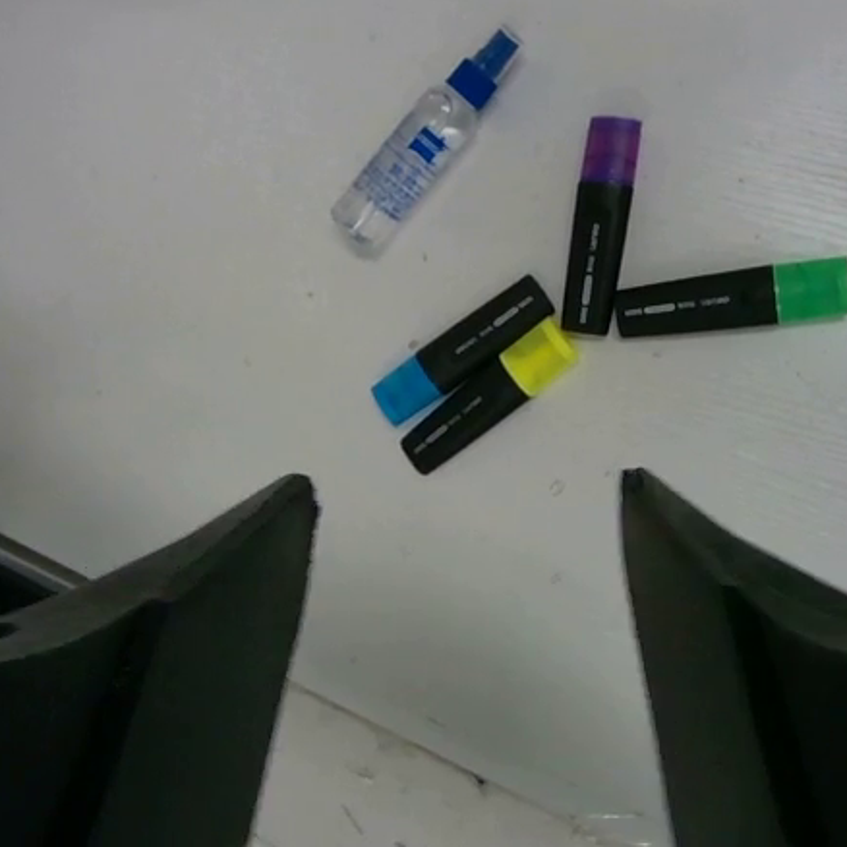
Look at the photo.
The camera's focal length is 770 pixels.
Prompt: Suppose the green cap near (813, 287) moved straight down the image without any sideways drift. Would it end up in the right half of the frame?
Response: yes

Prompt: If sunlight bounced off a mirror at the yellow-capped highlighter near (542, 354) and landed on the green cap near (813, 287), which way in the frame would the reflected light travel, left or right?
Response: right

